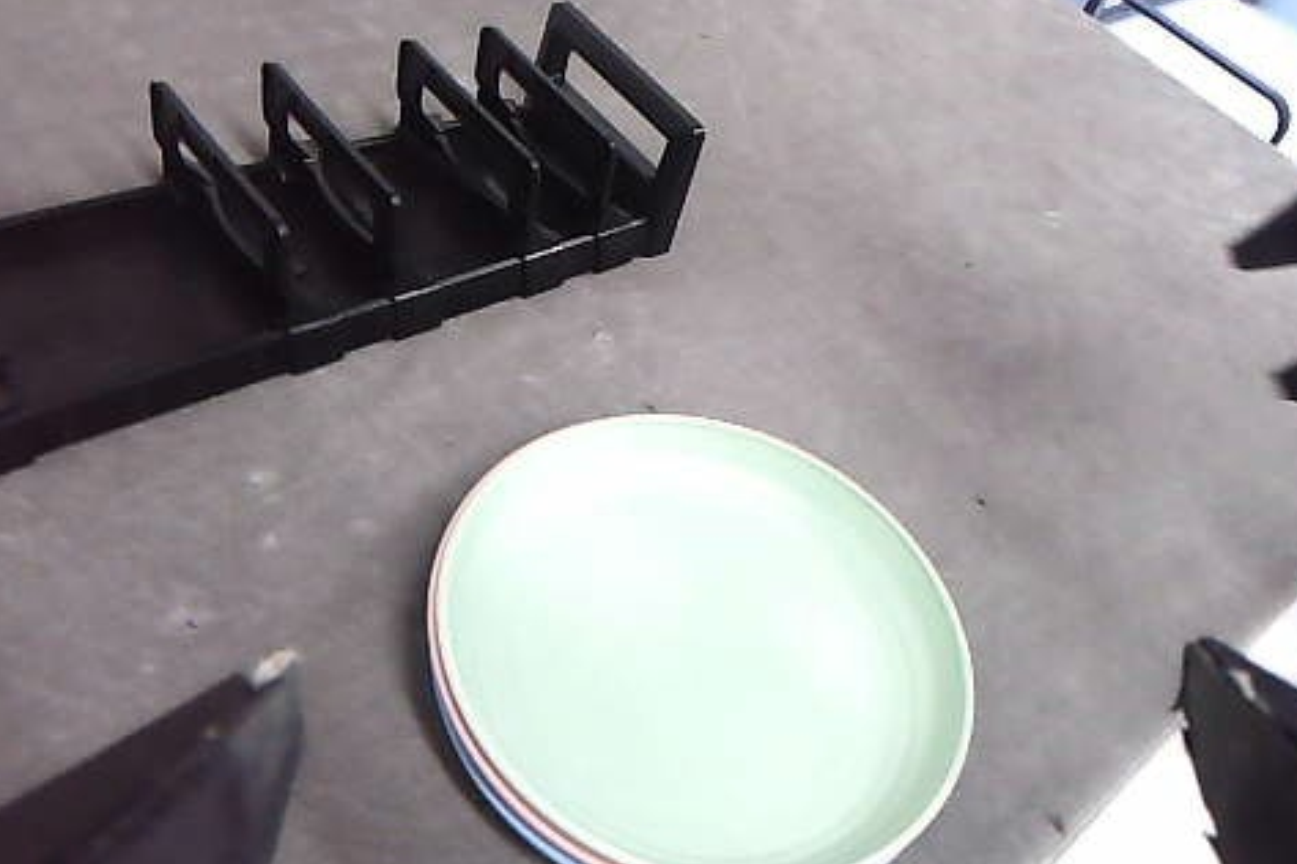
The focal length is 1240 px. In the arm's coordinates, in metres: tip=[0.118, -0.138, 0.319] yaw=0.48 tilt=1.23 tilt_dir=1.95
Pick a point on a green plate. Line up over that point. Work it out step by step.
Green plate: at (700, 645)
Going straight down, the gripper lands: below the image
Error right in the image ≈ 0.057 m
Error up in the image ≈ 0.230 m
Image right, in the arm's axes = (cos(yaw), sin(yaw)) = (cos(0.48), sin(0.48)) = (0.887, 0.462)
Image up, in the arm's axes = (-sin(yaw), cos(yaw)) = (-0.462, 0.887)
Move = error right · image right + error up · image up = 0.057 · (0.887, 0.462) + 0.230 · (-0.462, 0.887) = (-0.056, 0.230) m
New position = tip + move = (0.118, -0.138) + (-0.056, 0.230) = (0.062, 0.092) m
Length of the move = √((-0.056)² + 0.230²) = 0.237 m
Lined up before the move (within 0.02 m)? 0.237 ≥ 0.02, so no
